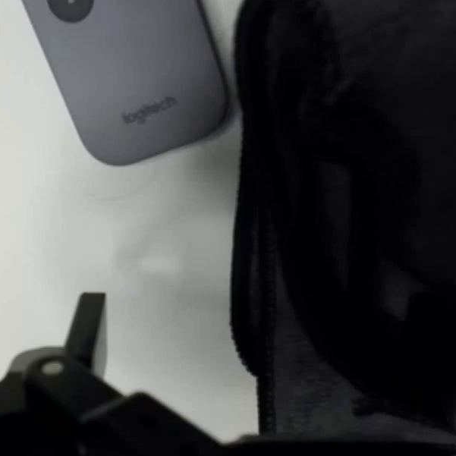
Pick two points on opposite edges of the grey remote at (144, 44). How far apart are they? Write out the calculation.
Real span ≈ 4.8 cm
Edges: (54, 75), (209, 23)
Span in the image = √((209 - 54)² + (75 - 23)²) = 163 px
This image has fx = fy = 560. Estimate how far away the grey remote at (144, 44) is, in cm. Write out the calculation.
Distance from the camera = focal length · real span / span in the image = 560 · 4.8 / 163 = 16.5 cm
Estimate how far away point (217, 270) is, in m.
0.191
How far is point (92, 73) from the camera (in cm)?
16.6
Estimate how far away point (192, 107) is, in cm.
16.7
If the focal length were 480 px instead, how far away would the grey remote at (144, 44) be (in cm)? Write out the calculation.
Distance from the camera = focal length · real span / span in the image = 480 · 4.8 / 163 = 14.1 cm
